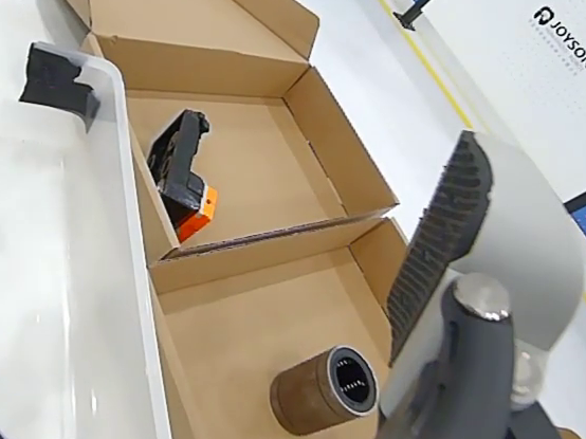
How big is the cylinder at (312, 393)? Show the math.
True span ≈ 8.3 cm
Opposite edges: (272, 407), (374, 373)
Span in the image = sqrt((374 - 272)^2 + (407 - 373)^2) = 108 px
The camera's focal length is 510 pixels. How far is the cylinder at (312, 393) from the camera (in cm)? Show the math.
Distance from the camera = focal length * true span / span in the image = 510 * 8.3 / 108 = 39.2 cm
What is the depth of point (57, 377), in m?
0.330
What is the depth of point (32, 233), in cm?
38.0
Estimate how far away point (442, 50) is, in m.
2.970
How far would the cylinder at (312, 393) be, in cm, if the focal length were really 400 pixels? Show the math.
Distance from the camera = focal length * true span / span in the image = 400 * 8.3 / 108 = 30.7 cm
